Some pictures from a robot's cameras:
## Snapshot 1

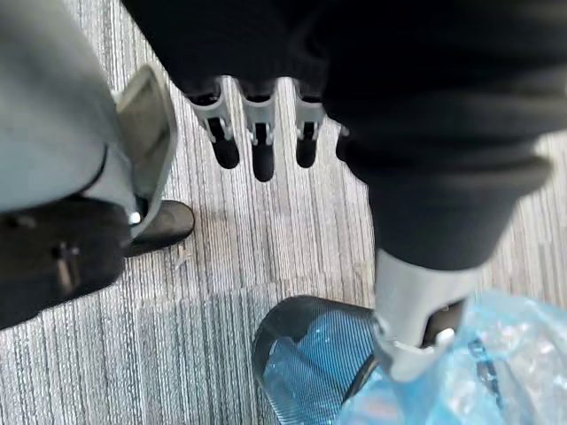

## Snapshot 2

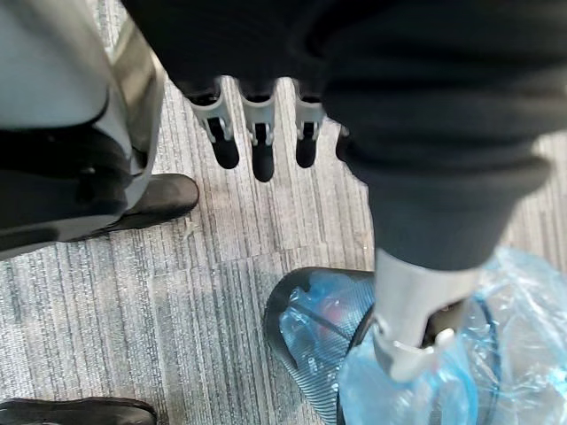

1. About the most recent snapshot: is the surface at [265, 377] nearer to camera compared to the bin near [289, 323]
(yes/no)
No
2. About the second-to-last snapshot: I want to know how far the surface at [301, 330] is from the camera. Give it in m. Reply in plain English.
The distance between the lens and the surface at [301, 330] is 0.365 meters.
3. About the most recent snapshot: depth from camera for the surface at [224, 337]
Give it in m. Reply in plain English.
The camera depth at the surface at [224, 337] is 0.446 meters.
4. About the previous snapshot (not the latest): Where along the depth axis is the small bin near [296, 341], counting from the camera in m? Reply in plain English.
The camera depth at the small bin near [296, 341] is 0.355 meters.
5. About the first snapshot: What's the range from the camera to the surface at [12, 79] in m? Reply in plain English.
From the lens, the surface at [12, 79] is about 0.060 meters away.
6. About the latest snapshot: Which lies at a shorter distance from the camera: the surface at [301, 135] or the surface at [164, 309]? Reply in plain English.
Comparing the surface at [301, 135] and the surface at [164, 309], the smaller distance from the camera belongs to the surface at [301, 135].
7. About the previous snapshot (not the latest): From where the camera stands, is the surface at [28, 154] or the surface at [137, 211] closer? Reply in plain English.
Of the surface at [28, 154] and the surface at [137, 211], the camera is closer to the surface at [28, 154].
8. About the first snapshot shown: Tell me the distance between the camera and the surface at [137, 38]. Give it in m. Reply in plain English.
In camera coordinates, the surface at [137, 38] has a depth of 0.407 meters.
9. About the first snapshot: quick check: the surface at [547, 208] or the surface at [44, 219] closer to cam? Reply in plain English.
Depth-wise, of the surface at [547, 208] and the surface at [44, 219], the nearer is the surface at [44, 219].
